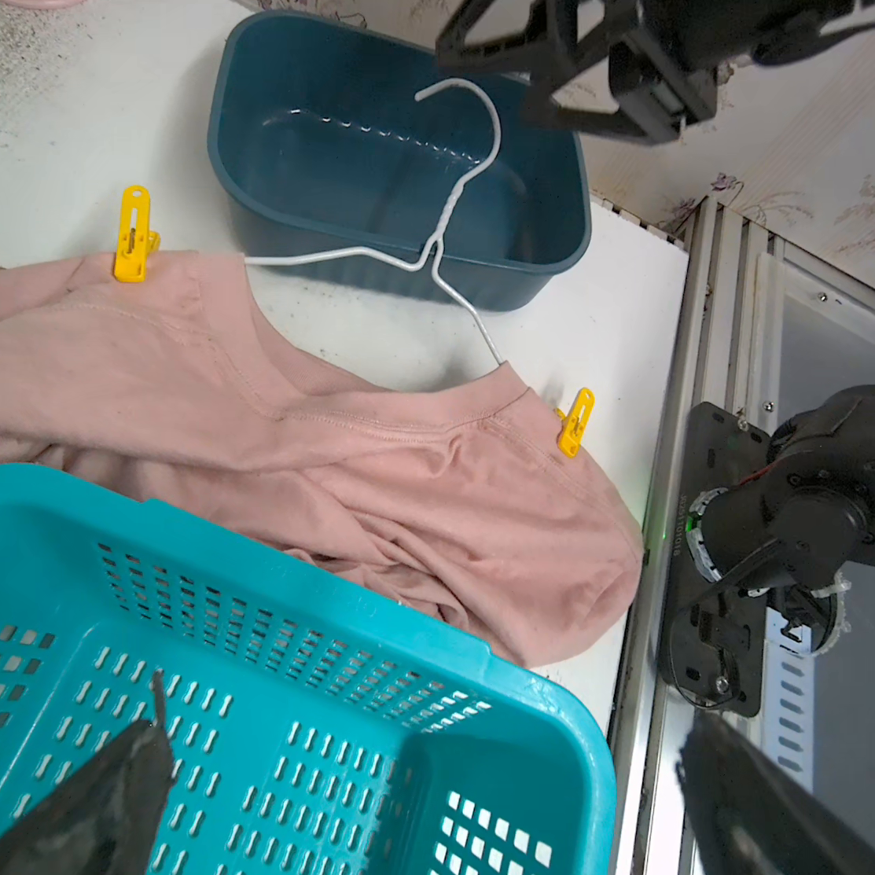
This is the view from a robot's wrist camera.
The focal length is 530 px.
If you kept only the pixel columns with index above width / 2, would the part of the dusty pink cloth t-shirt at [141, 386] still be visible?

no

Moving sideways, through which edge could the yellow clothespin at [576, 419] leave the frame only after the longer trip: left or right?

left

